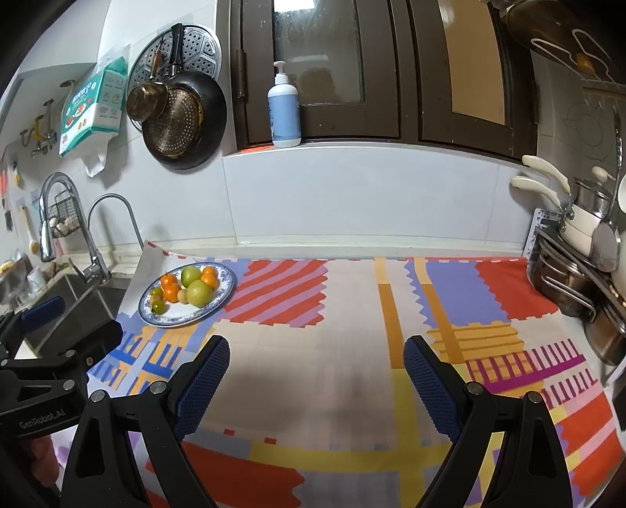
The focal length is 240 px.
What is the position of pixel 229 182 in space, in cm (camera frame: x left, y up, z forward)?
(17.7, 17.6, 45.0)

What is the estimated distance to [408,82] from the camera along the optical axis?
0.355 m

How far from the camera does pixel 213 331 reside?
0.347 m

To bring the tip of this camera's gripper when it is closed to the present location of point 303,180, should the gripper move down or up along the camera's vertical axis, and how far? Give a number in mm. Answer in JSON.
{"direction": "up", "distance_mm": 202}

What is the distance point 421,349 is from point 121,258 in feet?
2.686

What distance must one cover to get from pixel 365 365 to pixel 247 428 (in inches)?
6.49

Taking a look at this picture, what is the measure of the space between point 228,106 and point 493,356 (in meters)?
0.654

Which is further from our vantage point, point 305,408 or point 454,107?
point 454,107

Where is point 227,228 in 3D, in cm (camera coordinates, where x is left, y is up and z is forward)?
(19.7, 8.9, 50.7)

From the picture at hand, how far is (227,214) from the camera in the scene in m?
0.489

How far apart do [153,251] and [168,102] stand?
1.101ft

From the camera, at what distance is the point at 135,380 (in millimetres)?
251

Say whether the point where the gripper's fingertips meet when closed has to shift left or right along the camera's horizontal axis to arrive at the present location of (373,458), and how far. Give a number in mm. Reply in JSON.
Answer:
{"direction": "right", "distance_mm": 56}

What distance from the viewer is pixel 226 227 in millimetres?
506

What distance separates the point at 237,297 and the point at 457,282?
420mm

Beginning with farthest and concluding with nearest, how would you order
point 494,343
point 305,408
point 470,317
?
point 470,317, point 494,343, point 305,408

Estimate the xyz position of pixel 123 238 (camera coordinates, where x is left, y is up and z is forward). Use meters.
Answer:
(0.586, 0.089, 0.557)

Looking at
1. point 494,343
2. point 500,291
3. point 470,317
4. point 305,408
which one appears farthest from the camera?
point 500,291

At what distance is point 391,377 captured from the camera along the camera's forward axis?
0.876ft

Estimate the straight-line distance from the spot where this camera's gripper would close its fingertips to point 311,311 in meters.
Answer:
0.256

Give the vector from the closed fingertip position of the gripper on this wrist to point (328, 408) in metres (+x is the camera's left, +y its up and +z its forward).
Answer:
(-0.012, -0.121, 0.109)

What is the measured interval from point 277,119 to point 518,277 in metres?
0.609

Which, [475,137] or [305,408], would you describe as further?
[475,137]

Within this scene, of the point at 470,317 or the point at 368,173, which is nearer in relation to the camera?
the point at 470,317

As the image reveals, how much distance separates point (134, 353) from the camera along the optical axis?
0.967ft

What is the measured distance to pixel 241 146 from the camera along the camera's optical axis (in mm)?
466

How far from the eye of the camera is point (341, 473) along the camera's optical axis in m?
0.169
